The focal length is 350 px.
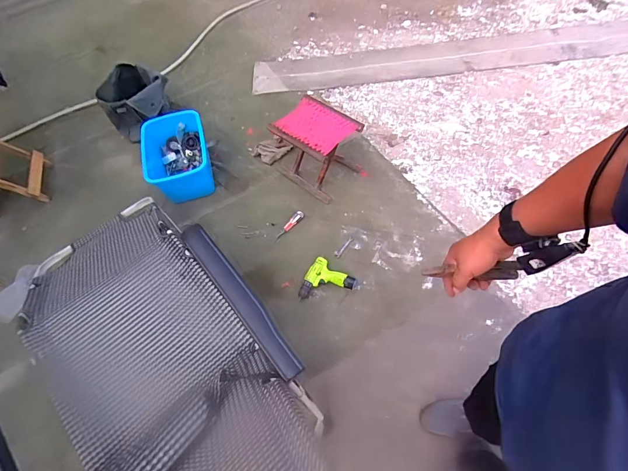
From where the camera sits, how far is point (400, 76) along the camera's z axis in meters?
1.861

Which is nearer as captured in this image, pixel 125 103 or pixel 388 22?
pixel 125 103

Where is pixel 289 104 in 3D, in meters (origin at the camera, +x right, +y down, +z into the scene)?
(-0.130, -0.708, 1.876)

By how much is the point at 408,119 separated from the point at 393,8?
80.9 cm

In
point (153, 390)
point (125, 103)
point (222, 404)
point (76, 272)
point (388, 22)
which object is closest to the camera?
point (222, 404)

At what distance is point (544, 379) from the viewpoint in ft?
1.308

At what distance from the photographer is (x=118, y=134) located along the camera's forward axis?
5.926 ft

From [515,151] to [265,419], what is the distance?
1.500 m

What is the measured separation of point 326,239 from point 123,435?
948mm

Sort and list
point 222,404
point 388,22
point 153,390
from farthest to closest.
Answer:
point 388,22 → point 153,390 → point 222,404

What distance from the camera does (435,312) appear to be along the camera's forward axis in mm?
1254

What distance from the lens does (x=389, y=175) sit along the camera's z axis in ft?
5.113

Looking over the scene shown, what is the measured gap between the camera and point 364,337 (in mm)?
1244

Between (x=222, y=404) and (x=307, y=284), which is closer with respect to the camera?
(x=222, y=404)

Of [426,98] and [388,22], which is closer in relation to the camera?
[426,98]

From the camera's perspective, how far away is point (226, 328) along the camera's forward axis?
96.8 cm

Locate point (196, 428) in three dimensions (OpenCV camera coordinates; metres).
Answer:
(-0.238, 0.394, 0.711)

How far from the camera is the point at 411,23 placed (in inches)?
76.99

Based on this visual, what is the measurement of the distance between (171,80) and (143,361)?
1548 mm

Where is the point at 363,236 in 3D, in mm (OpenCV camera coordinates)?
(203, 6, 1434)

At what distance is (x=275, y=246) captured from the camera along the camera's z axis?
150.9cm

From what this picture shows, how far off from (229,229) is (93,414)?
2.586 ft

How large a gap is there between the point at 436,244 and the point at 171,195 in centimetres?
112.3
